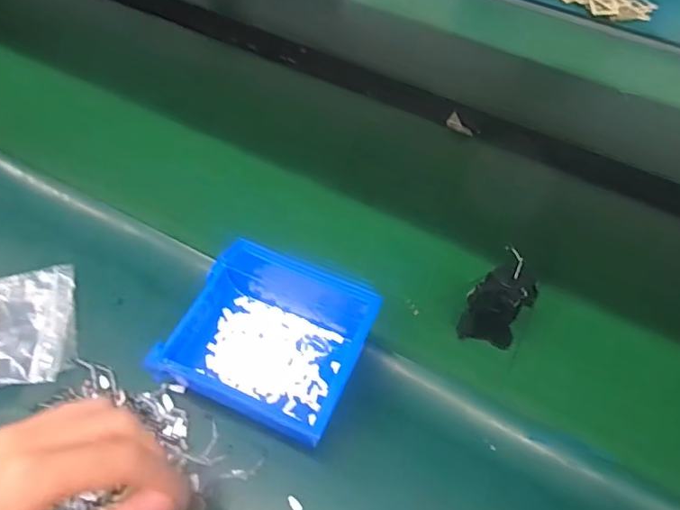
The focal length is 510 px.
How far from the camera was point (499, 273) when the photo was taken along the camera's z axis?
1.314ft

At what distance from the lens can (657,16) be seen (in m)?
1.10

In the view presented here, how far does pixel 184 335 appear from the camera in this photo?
386mm

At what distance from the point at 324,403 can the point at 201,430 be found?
0.09m

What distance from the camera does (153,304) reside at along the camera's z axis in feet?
1.43

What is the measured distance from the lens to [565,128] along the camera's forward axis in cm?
99.5

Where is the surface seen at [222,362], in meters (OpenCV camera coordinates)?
(-0.091, 0.084, 0.400)

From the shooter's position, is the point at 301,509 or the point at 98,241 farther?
the point at 98,241

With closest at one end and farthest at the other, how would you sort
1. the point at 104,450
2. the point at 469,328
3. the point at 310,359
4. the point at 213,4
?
the point at 104,450 < the point at 310,359 < the point at 469,328 < the point at 213,4

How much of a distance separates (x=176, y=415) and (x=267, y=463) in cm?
7.6

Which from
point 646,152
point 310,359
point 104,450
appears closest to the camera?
point 104,450

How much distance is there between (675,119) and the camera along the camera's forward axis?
2.790ft

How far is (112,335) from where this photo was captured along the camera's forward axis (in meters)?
0.42

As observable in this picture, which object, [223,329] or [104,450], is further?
[223,329]

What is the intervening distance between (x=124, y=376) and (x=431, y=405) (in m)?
0.23

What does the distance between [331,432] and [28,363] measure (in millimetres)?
226

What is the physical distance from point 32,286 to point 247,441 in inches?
8.57

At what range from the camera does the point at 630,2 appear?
30.23 inches

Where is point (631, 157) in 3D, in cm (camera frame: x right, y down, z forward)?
(53.5, -17.9, 91.4)

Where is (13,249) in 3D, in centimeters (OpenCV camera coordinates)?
(-29.3, -0.5, 46.6)

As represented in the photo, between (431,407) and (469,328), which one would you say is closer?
(431,407)

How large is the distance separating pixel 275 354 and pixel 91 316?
0.512 ft

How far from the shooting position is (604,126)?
93.8 cm
